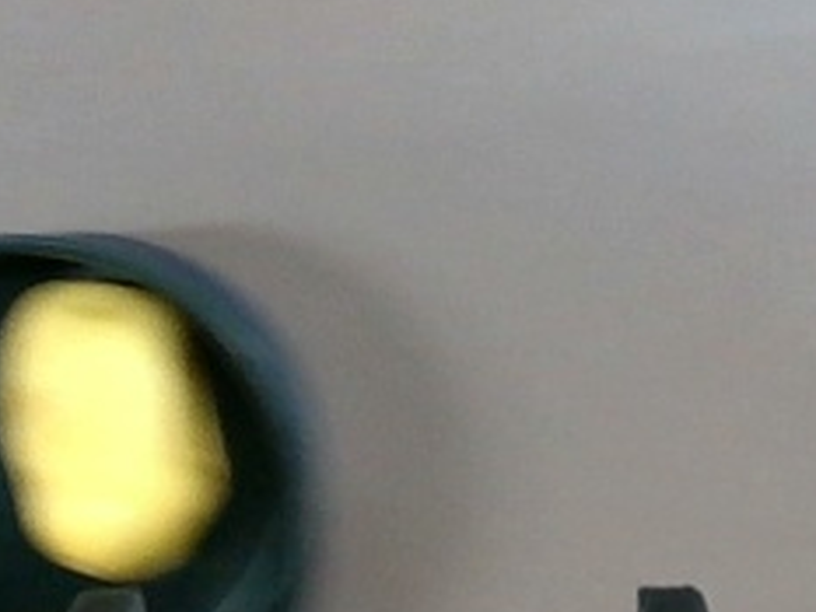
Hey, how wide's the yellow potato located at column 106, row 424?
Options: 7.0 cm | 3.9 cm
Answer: 7.0 cm
